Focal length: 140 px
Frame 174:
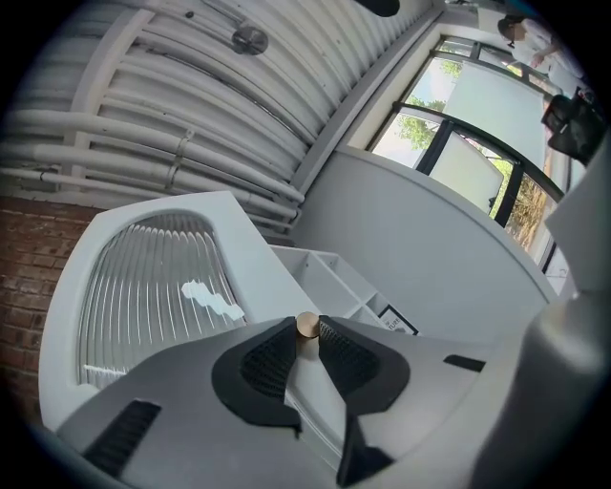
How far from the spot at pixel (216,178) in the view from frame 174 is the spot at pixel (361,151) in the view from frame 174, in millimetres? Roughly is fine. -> It's about 1309 millimetres.
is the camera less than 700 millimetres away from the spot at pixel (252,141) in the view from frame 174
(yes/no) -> no
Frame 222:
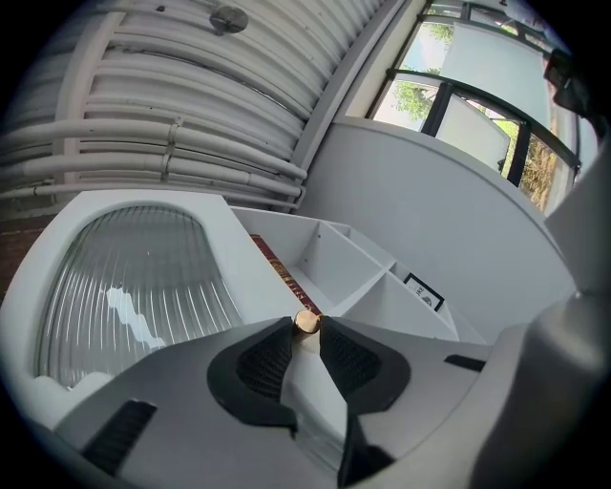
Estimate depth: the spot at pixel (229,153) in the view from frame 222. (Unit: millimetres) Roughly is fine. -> It's roughly 693 millimetres from the lens.
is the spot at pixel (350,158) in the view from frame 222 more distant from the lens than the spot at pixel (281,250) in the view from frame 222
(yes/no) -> yes
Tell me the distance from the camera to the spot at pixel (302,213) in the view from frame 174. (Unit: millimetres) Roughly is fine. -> It's about 1480 millimetres away.
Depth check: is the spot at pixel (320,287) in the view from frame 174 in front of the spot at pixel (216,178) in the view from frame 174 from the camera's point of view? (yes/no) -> yes
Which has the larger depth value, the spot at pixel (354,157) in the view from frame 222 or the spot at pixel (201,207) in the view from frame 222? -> I'd go with the spot at pixel (354,157) in the view from frame 222.
